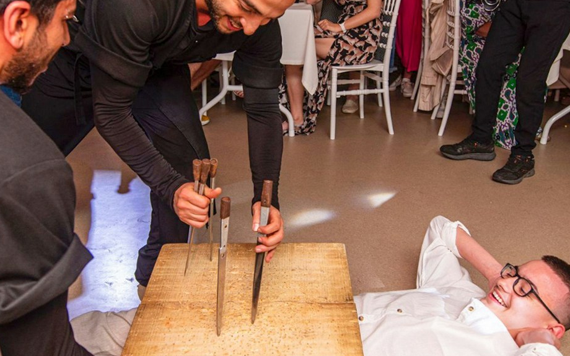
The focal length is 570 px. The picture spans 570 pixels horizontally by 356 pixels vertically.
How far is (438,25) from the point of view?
3.74m

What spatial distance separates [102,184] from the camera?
2699 millimetres

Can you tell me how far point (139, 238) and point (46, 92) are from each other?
2.42ft

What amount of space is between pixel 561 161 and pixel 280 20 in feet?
5.50

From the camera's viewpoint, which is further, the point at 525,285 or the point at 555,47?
the point at 555,47

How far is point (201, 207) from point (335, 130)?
7.97ft

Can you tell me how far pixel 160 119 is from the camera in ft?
5.33

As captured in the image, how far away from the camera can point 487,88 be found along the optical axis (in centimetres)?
307

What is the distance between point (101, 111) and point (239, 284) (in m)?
0.55

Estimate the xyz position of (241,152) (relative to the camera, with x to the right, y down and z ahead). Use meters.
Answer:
(-0.25, -0.14, 3.20)

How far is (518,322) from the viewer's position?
1.51 meters

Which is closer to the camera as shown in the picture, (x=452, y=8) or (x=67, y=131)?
(x=67, y=131)

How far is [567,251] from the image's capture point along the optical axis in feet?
7.37

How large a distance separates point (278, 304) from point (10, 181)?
85 centimetres

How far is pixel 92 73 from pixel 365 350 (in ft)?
3.02

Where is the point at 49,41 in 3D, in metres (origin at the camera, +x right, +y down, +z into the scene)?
(-0.33, -0.19, 0.76)

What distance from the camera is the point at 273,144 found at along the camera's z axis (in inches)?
63.7

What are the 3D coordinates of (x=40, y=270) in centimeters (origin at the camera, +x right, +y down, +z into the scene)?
(-30, 11, 66)

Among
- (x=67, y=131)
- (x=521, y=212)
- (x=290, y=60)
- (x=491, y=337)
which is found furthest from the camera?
(x=290, y=60)

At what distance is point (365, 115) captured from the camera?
13.4 feet

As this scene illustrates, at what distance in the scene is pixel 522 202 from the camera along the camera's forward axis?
2681mm

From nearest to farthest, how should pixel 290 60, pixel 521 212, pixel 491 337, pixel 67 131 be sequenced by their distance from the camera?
pixel 491 337
pixel 67 131
pixel 521 212
pixel 290 60

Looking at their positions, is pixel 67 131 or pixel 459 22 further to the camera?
pixel 459 22
